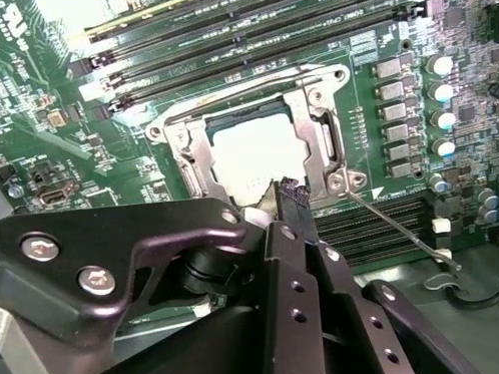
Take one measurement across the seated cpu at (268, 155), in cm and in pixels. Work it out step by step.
Physical span ≈ 4.7 cm
Edges: (216, 174), (305, 143)
Span in pixels = √((305 - 216)² + (174 - 143)²) = 94 px
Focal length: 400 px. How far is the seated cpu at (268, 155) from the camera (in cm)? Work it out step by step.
Distance from the camera = focal length × physical span / span in pixels = 400 × 4.7 / 94 = 20.0 cm
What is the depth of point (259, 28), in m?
0.174
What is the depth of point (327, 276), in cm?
11.2
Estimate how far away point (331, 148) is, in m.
0.199
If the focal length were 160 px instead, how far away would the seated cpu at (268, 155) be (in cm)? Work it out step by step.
Distance from the camera = focal length × physical span / span in pixels = 160 × 4.7 / 94 = 8.0 cm
